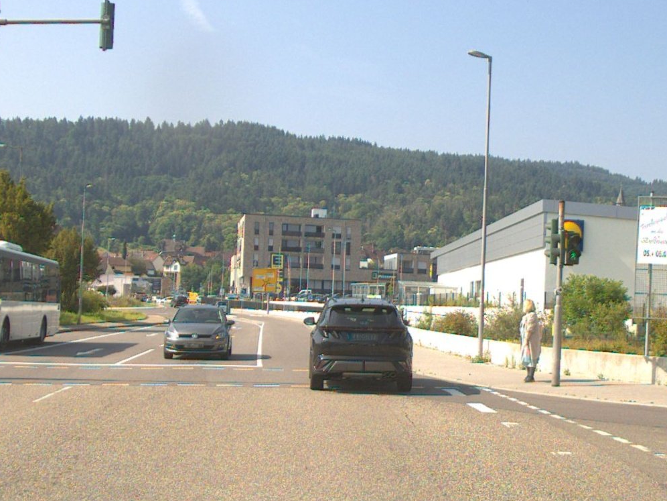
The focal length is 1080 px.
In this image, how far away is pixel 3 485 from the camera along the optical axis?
908cm

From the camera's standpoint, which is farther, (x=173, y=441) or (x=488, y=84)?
(x=488, y=84)

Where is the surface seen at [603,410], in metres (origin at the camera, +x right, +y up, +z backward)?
(4.17, -2.35, -16.50)

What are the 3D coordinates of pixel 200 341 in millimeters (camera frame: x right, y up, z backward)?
(-3607, -2359, -29521)

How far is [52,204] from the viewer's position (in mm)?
61908

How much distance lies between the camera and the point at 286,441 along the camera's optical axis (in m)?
12.3

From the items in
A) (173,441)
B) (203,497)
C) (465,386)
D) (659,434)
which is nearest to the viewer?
(203,497)

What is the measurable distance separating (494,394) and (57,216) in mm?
45368

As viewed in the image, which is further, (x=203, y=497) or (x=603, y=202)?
(x=603, y=202)

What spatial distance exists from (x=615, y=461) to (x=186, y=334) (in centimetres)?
1989

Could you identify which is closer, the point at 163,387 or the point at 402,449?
the point at 402,449

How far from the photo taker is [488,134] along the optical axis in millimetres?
29649

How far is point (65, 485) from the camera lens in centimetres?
910

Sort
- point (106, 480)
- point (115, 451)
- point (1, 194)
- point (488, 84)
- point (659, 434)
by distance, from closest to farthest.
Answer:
point (106, 480) → point (115, 451) → point (659, 434) → point (488, 84) → point (1, 194)

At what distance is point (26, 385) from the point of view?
19.6 metres

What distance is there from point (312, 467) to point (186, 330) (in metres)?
19.7

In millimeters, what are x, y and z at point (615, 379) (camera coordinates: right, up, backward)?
(5944, -2576, -22468)

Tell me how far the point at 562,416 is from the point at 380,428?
11.2 feet

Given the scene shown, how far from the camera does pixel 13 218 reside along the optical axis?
192 feet

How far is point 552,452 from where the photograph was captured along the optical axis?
11535 millimetres

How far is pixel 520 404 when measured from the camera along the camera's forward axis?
56.9 feet

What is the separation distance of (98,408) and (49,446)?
4.19m

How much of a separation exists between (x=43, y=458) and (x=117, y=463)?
2.94 ft
